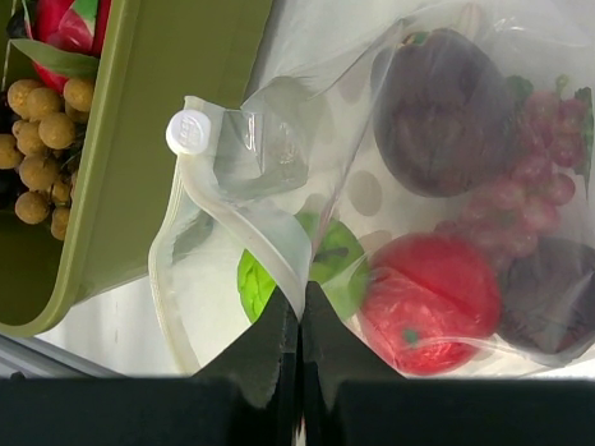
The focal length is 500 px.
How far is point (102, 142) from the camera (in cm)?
27.2
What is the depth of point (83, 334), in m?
0.572
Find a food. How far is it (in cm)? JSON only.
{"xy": [432, 297], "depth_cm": 23.9}
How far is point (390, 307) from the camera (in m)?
0.239
